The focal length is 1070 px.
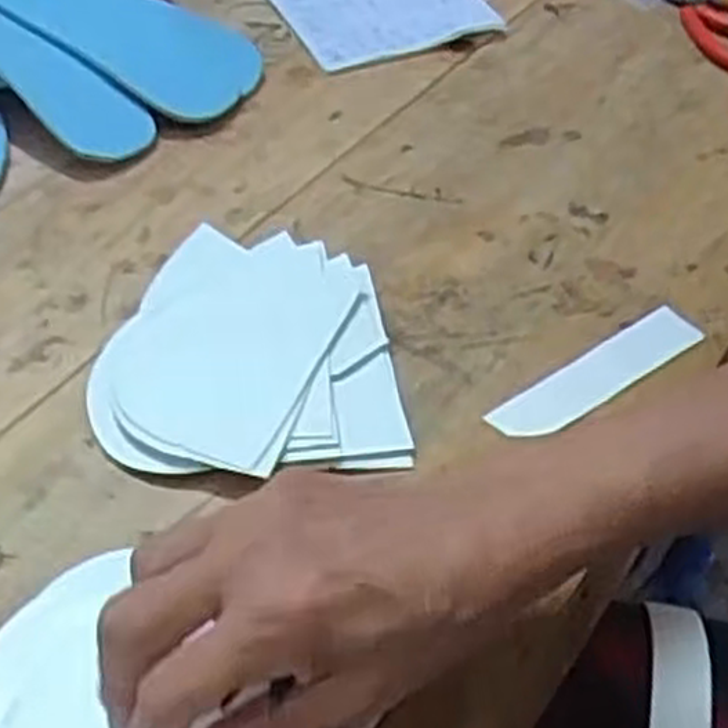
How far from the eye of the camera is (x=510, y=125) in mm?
618

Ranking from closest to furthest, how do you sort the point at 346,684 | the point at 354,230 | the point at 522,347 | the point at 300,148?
1. the point at 346,684
2. the point at 522,347
3. the point at 354,230
4. the point at 300,148

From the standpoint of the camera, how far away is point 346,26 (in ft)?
2.273

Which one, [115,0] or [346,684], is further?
[115,0]

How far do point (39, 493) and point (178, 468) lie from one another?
2.24 inches

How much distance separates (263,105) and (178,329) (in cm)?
20.0

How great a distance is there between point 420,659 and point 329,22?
48.2cm

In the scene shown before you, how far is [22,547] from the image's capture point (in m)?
0.429

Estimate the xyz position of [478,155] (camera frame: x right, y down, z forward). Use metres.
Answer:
(0.065, -0.118, 0.599)

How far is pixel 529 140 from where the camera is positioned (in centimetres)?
60.8

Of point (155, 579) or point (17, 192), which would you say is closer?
point (155, 579)

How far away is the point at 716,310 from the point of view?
1.654 ft

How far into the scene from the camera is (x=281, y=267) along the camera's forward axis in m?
0.528

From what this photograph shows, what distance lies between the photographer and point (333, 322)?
0.497 m

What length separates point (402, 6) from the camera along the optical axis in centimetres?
69.9

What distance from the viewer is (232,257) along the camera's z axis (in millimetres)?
533

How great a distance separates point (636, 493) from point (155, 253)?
0.298 meters

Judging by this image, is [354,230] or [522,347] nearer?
[522,347]

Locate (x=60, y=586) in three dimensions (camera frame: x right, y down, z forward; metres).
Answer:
(-0.113, 0.082, 0.414)

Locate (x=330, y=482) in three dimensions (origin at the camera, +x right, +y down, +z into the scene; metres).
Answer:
(-0.011, 0.039, 0.362)

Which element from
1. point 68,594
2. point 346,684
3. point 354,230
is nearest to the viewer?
point 346,684

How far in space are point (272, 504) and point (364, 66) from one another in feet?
1.294

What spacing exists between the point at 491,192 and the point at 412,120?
0.263 ft
